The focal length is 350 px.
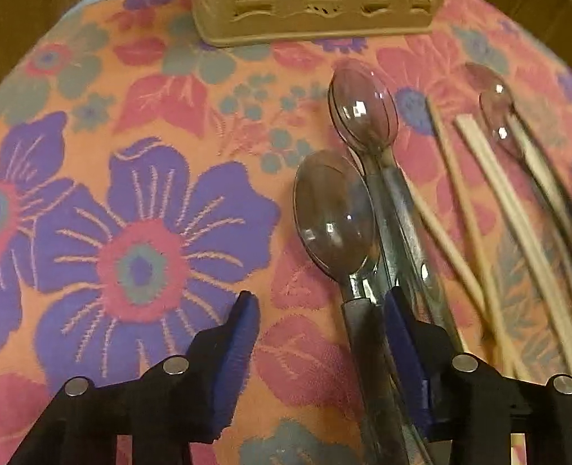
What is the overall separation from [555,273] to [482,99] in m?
0.131

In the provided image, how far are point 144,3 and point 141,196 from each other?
0.170 meters

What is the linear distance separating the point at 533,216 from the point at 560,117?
0.455 ft

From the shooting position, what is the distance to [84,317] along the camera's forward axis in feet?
0.397

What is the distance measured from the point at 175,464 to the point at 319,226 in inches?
3.88

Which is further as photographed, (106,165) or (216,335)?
(106,165)

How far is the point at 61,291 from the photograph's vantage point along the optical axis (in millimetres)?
123

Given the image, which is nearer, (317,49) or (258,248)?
(258,248)

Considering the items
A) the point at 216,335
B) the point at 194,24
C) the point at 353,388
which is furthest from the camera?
the point at 194,24

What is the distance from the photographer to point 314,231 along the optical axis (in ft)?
0.435

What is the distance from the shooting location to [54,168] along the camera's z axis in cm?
14.4

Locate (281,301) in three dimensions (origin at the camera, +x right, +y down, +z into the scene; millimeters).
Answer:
(-2, 27, 135)

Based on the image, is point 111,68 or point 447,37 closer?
point 111,68

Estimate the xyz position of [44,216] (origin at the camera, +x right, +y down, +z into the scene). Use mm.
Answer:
(-115, -6, 134)

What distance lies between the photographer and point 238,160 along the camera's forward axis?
158mm

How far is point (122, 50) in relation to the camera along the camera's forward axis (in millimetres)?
180

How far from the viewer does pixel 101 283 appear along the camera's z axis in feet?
0.418

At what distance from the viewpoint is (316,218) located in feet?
0.435

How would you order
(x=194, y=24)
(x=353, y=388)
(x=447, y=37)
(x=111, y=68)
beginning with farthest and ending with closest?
(x=447, y=37) → (x=194, y=24) → (x=111, y=68) → (x=353, y=388)

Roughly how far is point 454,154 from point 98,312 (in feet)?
0.648

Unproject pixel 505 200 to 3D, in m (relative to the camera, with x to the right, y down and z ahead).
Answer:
(0.123, -0.017, 0.167)

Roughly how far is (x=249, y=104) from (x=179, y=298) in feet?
0.343

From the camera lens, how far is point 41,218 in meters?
0.133
